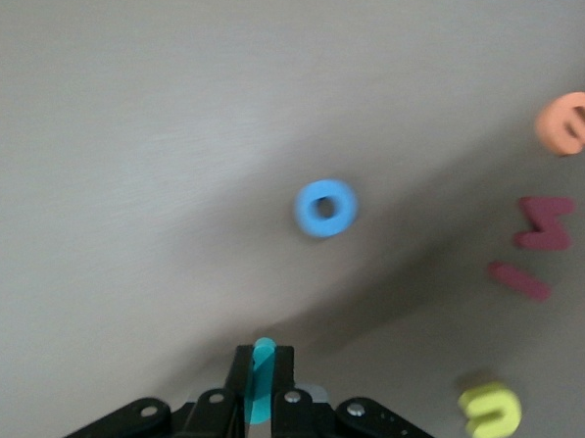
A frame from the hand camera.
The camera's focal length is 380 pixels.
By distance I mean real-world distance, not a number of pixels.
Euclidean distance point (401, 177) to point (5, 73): 18 cm
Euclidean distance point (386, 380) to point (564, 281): 10 cm
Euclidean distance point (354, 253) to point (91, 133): 13 cm
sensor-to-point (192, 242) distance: 18 cm
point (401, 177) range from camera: 18 cm
